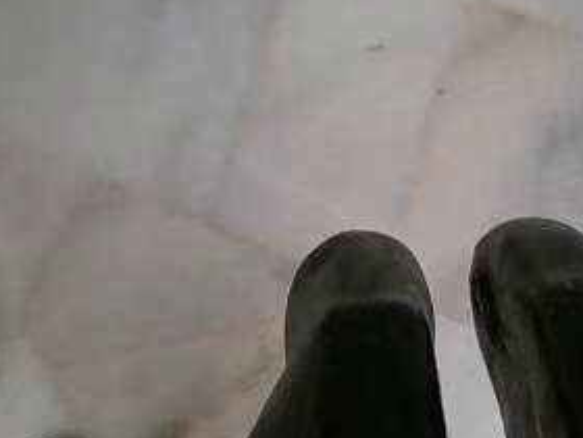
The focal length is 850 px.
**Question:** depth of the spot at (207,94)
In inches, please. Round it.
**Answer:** 28 in

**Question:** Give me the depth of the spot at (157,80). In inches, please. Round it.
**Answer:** 28 in

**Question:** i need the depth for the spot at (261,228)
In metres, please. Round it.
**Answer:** 0.68 m

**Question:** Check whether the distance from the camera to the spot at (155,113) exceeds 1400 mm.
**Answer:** Nope

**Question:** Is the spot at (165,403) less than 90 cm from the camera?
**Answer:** Yep

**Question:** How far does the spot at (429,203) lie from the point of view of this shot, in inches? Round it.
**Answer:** 26 in

